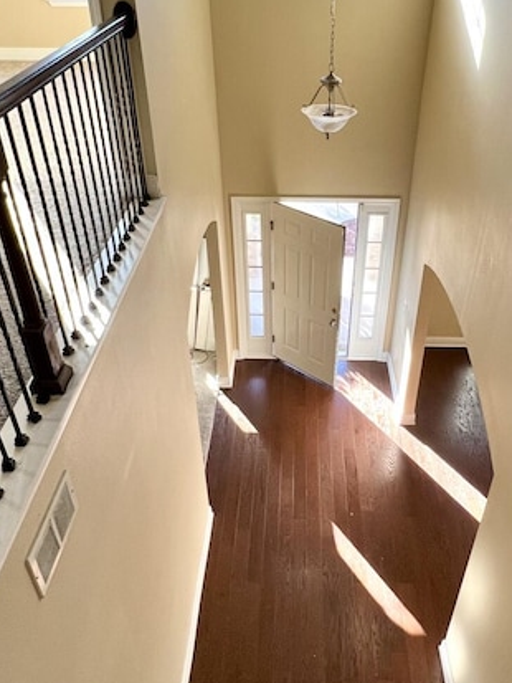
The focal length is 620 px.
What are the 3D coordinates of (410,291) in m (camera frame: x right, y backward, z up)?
(1.46, -5.70, 0.47)

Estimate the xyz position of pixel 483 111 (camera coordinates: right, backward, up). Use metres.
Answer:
(1.28, -3.37, 1.29)

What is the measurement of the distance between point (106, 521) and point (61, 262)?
0.99 meters

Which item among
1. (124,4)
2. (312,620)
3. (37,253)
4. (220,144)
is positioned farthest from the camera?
(220,144)

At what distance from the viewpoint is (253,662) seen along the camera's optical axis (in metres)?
4.11

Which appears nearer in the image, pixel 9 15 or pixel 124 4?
pixel 124 4

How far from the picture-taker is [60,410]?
1.99 metres

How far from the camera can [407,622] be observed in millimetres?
4268

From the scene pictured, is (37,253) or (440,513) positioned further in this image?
(440,513)

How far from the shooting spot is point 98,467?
233 centimetres

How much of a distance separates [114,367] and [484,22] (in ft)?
9.16

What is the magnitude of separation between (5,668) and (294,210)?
470 cm

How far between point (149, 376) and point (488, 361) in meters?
1.78

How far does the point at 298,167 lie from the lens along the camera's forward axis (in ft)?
18.7

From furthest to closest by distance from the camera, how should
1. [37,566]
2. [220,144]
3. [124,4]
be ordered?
1. [220,144]
2. [124,4]
3. [37,566]

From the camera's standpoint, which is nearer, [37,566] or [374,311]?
[37,566]

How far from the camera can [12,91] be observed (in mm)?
1842

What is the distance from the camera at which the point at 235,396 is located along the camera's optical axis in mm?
6337

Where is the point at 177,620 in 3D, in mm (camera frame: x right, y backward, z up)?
(-456, -3826, -1677)

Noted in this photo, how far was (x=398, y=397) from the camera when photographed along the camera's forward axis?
5.95 meters

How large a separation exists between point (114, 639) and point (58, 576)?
2.51 ft

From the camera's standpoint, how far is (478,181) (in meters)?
3.46

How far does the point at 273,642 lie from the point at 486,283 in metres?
2.74
